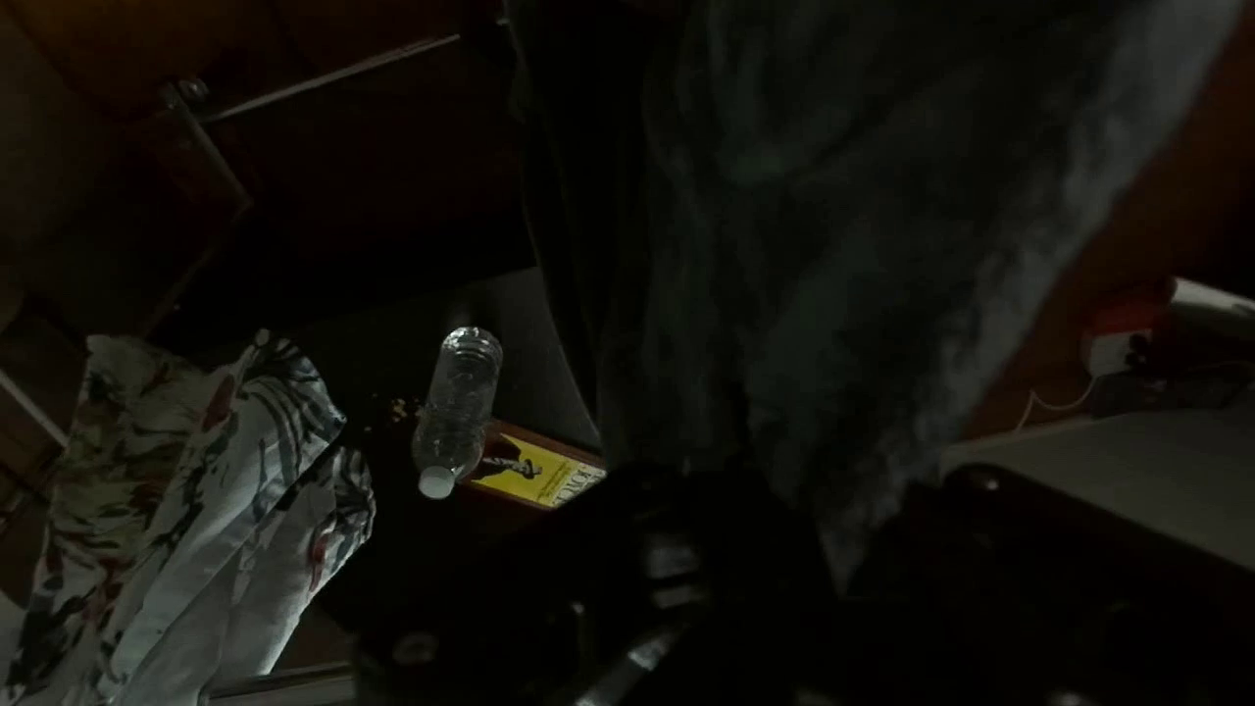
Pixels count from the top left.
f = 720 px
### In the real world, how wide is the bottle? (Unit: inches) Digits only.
2.5

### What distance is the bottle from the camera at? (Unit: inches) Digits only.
25.4

